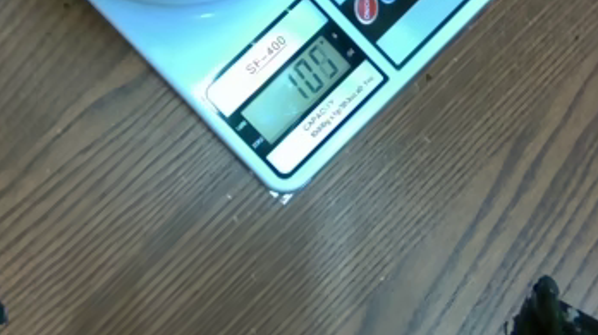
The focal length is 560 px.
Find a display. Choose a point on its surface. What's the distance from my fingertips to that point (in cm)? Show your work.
Where the fingertips would meet: pixel (252, 321), depth ~ 9.5 cm
Display: pixel (308, 78), depth ~ 25.4 cm
Forward = object depth - fingertip depth = 25.4 - 9.5 = 15.9 cm
Right of the fingertips ~ 2.4 cm
Down from the fingertips ~ -5.4 cm
Straight-line distance = sqrt(forward**2 + right**2 + down**2) = sqrt(15.9**2 + 2.4**2 + (-5.4)**2) = 17.0 cm
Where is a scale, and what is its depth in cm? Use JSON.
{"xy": [287, 35], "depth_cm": 25.5}
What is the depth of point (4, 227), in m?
0.26
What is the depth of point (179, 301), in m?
0.26
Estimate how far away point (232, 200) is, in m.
0.26
